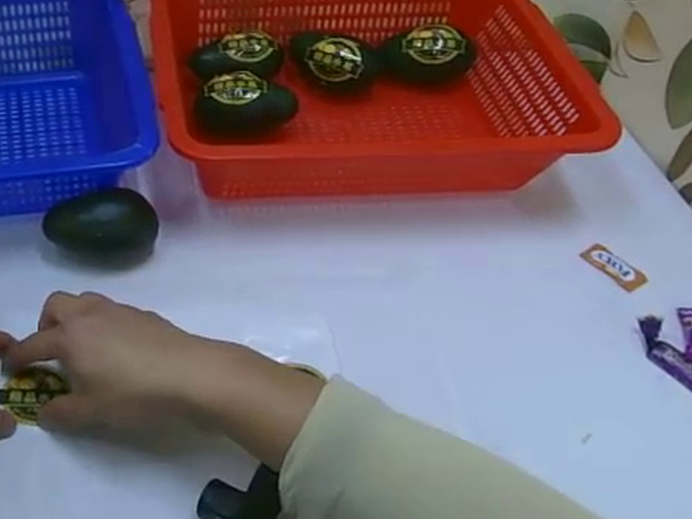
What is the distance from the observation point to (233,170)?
2.084ft

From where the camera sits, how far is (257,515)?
0.488 meters

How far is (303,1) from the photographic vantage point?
0.767 m

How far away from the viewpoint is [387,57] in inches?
31.14

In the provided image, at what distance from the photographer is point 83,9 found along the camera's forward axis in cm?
67.5

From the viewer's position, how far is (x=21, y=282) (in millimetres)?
602

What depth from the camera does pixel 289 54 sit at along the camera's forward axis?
2.524ft

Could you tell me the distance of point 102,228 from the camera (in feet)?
1.948

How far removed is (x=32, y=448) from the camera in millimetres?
521
